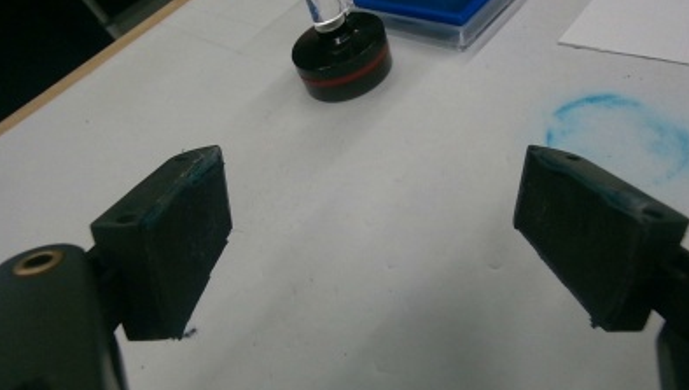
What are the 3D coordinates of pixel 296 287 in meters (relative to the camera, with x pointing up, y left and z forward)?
(-0.036, 0.019, 0.148)

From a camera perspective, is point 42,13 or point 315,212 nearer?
point 315,212

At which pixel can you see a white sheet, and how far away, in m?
[651,23], 0.168 m

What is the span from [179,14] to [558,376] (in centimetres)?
41.0

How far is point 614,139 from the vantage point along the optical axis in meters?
0.141

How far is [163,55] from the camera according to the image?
32.2cm

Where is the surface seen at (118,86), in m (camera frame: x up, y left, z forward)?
(0.089, 0.185, 0.312)

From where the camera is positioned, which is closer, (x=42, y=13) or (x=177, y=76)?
(x=177, y=76)

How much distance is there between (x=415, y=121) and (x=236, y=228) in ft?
0.319

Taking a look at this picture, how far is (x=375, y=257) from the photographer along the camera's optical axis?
145 mm

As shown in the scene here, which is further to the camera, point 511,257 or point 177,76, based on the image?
point 177,76

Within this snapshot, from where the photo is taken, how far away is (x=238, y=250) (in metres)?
0.168

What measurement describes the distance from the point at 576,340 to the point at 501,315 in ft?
0.069

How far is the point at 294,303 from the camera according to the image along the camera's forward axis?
0.145 m

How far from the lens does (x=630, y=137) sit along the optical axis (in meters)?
0.140

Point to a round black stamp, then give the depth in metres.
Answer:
[341, 56], 0.192 metres

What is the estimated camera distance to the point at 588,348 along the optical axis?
0.348 feet

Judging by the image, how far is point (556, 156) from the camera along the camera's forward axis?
0.091 m

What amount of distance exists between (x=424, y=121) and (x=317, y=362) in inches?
4.49
